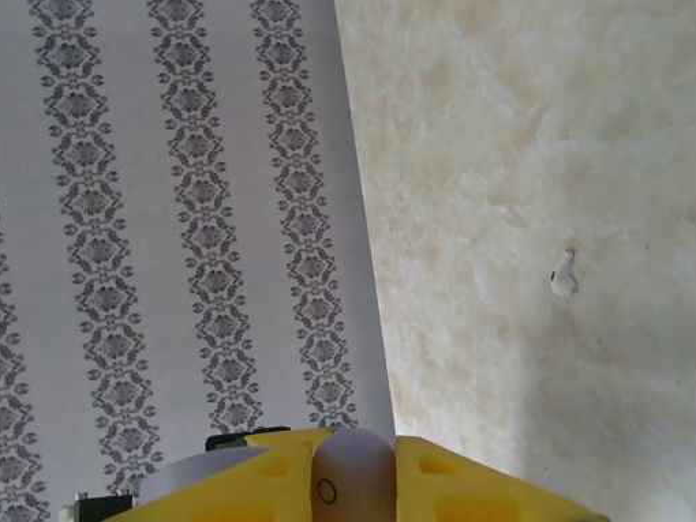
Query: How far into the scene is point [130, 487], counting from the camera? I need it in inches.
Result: around 26.2 in
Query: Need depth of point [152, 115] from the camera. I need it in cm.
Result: around 68.6 cm
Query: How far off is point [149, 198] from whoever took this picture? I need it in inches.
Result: around 26.9 in
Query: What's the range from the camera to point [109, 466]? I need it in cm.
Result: around 65.7 cm
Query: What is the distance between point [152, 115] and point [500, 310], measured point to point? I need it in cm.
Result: around 49.6 cm
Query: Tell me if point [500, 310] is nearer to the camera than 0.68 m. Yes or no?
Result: yes
